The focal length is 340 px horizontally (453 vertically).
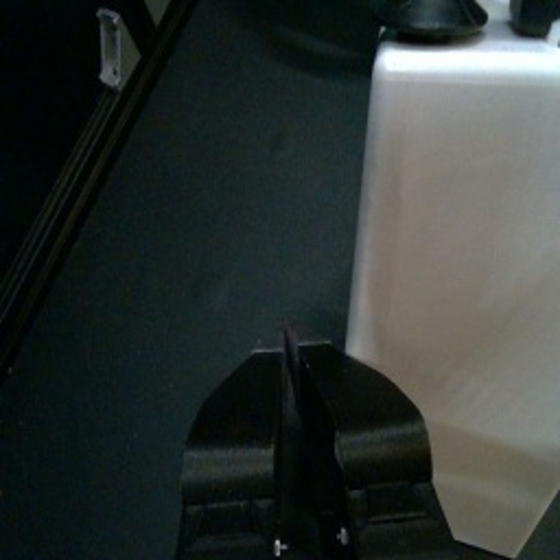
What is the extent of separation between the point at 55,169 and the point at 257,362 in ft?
0.738

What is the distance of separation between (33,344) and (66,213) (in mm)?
73

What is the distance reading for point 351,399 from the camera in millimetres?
82

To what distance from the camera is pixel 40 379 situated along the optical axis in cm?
22.4

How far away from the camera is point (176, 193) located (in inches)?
9.68

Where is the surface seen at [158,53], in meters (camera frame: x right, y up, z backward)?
(-0.096, 0.142, -0.280)

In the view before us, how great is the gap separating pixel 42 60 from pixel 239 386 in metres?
0.235

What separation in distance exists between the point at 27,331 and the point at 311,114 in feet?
0.758

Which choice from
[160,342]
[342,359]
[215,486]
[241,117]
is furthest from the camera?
[241,117]

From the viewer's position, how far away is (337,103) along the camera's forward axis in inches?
9.55

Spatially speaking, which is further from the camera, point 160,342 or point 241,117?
point 241,117

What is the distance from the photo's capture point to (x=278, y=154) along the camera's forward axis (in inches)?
9.43

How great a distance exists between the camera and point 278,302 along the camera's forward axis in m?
0.209

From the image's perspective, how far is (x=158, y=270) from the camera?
0.231 metres

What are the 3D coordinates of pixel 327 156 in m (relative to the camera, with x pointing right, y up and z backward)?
(0.036, 0.065, -0.232)

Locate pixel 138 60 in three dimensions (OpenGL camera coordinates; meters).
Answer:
(-0.107, 0.132, -0.267)

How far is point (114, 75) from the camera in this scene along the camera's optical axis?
25.8cm

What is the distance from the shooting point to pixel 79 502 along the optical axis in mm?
196

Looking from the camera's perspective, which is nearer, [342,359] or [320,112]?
[342,359]

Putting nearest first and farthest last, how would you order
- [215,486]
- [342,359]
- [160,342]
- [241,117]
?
1. [215,486]
2. [342,359]
3. [160,342]
4. [241,117]

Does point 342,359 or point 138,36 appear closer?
point 342,359

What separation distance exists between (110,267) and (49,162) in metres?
0.074

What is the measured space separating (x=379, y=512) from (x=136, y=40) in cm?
29.3
